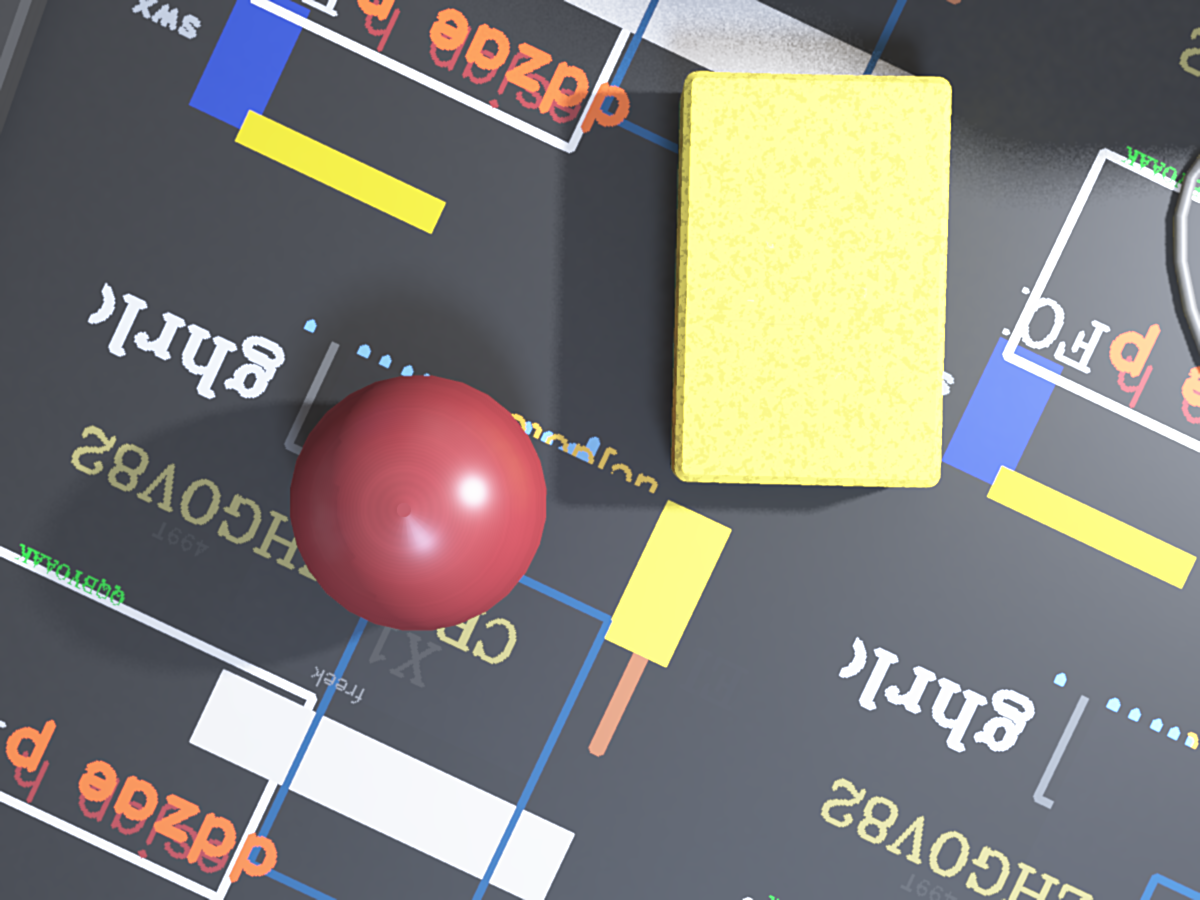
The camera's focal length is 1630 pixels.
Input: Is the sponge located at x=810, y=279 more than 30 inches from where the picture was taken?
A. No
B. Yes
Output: A
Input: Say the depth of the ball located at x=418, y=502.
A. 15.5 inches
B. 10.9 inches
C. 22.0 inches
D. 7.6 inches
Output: A
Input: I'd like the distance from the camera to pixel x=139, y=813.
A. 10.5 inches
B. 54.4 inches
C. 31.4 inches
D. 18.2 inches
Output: D
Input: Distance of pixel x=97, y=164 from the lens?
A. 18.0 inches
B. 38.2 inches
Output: A
